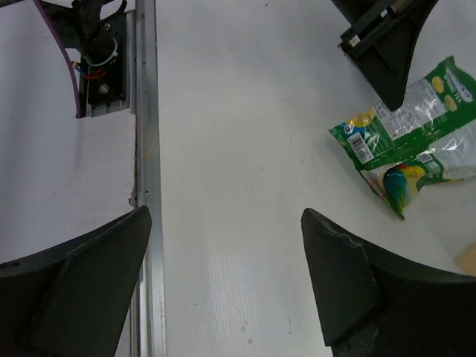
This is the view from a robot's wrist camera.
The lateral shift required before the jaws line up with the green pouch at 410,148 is 20 centimeters to the right.
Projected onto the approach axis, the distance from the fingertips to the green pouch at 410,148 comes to 16 centimeters.
